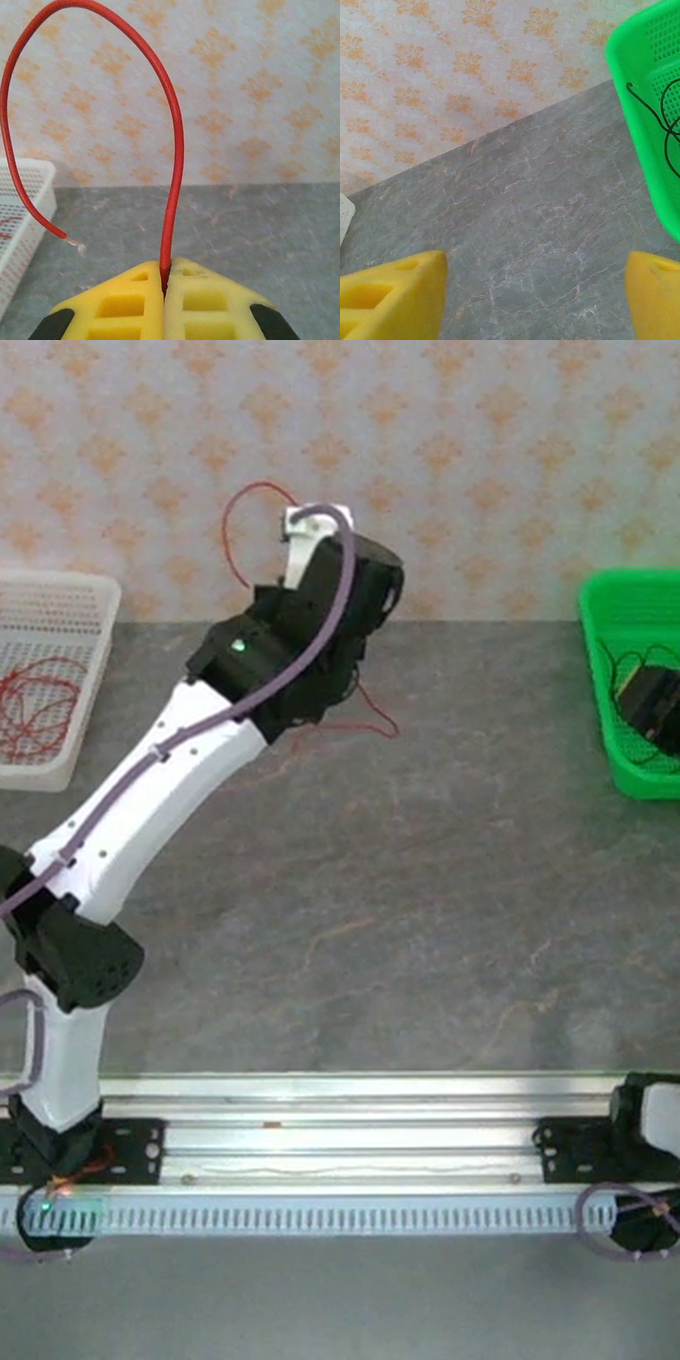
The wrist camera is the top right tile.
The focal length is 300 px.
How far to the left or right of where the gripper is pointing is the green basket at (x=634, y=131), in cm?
Right by 11.3 centimetres.
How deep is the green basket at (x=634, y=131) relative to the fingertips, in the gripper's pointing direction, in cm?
25.8 centimetres.
